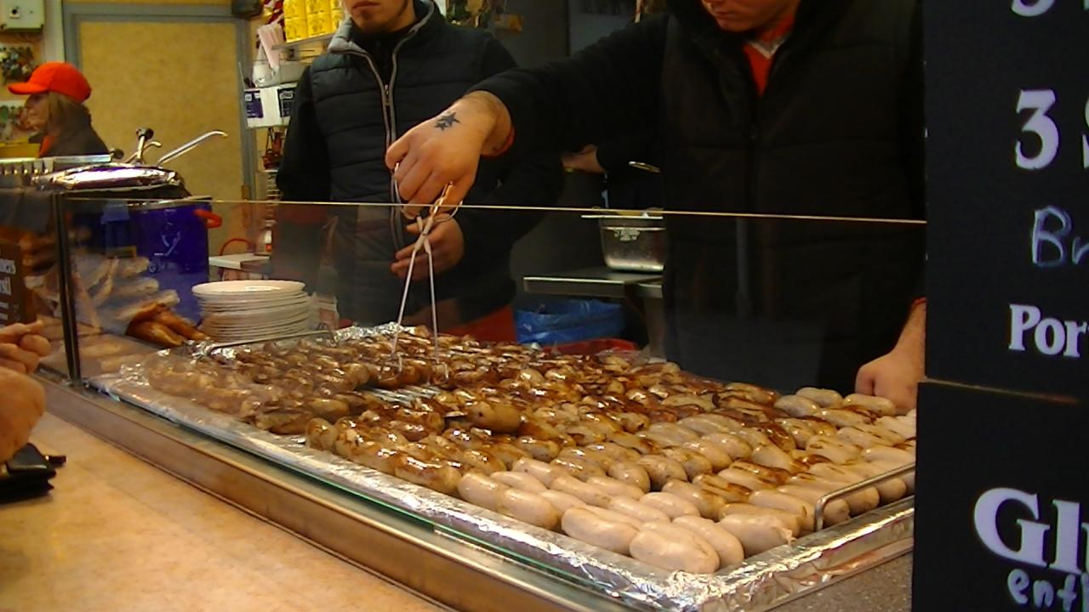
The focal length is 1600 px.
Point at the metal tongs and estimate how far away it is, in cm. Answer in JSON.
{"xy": [430, 271], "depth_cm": 252.7}
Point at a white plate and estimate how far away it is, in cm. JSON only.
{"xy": [253, 304], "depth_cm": 271.0}
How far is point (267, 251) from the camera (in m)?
2.642
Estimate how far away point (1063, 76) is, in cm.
130.3
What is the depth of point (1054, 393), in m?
1.319
